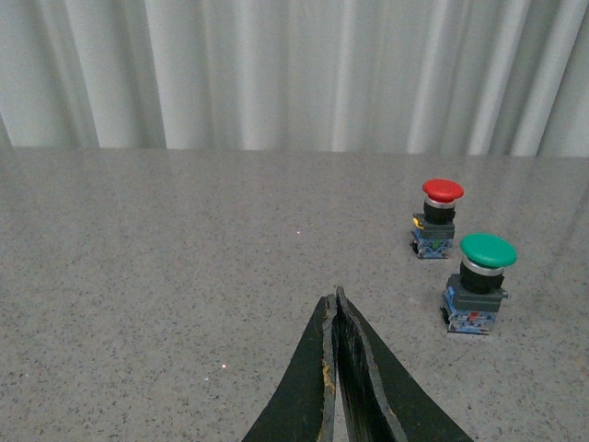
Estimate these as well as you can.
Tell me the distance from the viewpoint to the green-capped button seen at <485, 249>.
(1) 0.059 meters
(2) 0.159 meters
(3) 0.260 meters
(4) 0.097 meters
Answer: 3
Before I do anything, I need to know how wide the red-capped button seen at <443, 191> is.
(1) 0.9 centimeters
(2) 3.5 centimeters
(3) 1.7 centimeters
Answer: 2
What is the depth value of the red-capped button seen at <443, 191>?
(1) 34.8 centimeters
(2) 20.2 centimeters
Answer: 1
